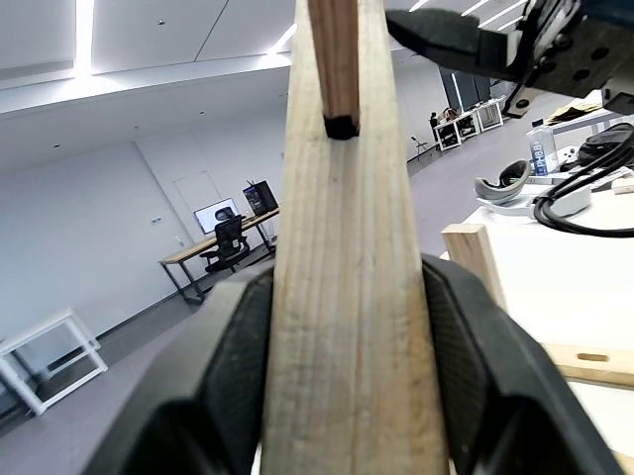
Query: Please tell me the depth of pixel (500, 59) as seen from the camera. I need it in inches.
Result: 6.9 in
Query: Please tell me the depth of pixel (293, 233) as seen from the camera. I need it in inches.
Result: 3.5 in
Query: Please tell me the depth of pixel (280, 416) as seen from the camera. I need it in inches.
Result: 2.8 in
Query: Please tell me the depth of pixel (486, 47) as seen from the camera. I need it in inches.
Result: 6.8 in
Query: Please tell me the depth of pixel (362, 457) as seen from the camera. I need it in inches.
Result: 2.6 in
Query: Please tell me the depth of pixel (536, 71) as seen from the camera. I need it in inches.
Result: 6.3 in
